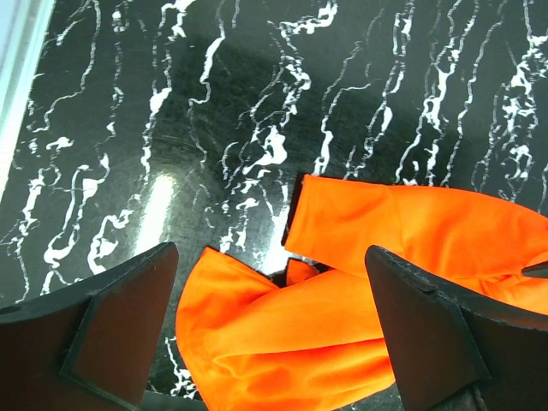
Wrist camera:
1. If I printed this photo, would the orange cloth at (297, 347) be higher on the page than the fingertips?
No.
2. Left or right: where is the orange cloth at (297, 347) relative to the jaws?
Hmm, right.
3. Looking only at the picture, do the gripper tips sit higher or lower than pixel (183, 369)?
In the picture, the gripper tips appear higher than pixel (183, 369).
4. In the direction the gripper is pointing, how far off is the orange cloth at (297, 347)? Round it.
3 centimeters or so.
